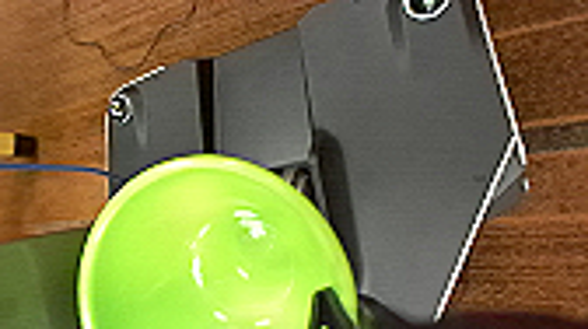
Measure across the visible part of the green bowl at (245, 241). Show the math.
Real span ~ 9.9 cm
Opposite edges: (89, 241), (337, 241)
Span in pixels = 337 - 89 = 248 px
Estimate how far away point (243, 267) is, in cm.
15.7
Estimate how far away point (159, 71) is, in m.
0.579
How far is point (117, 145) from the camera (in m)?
0.596
